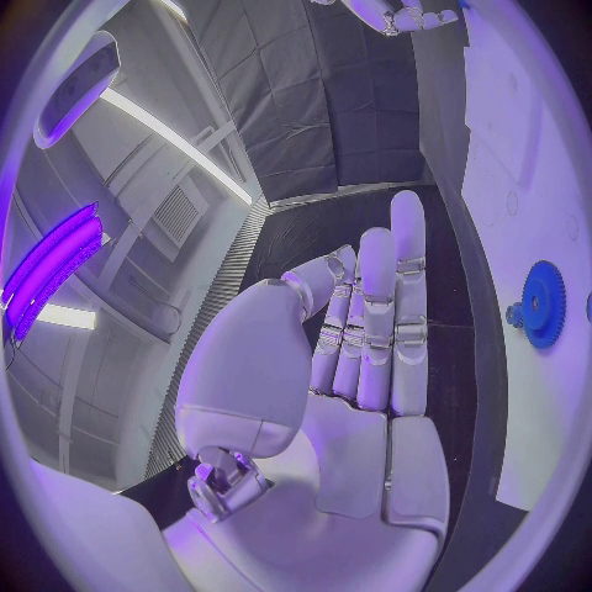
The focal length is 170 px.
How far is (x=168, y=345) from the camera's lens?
1.132 metres

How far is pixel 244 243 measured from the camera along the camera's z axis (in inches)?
52.86

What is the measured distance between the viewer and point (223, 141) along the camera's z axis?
68.64 inches

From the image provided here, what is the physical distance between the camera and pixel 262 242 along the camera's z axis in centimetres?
124.1

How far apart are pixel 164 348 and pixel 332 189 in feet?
5.612

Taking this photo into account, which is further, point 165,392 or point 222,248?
point 222,248

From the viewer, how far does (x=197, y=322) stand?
112.8cm

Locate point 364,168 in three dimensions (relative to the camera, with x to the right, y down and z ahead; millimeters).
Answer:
(441, -689, 954)

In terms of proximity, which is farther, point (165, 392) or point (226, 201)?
point (226, 201)

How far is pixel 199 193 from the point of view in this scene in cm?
163.4

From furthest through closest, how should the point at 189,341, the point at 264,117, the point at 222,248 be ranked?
the point at 222,248, the point at 189,341, the point at 264,117

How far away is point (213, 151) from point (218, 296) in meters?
1.677

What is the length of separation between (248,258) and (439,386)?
128.6 centimetres

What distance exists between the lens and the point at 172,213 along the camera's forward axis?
1.377 meters

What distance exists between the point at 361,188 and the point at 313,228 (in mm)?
447

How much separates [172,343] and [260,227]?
1093mm

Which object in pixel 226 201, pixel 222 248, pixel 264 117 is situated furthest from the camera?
pixel 226 201

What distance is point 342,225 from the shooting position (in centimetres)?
98.0

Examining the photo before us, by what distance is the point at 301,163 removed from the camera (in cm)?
104.3

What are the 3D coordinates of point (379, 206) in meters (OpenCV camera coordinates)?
(0.505, -0.453, 0.927)

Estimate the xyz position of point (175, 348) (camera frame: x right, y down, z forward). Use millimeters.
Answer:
(-973, 328, 1099)

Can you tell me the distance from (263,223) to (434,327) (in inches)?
52.29

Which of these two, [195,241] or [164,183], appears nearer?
[164,183]
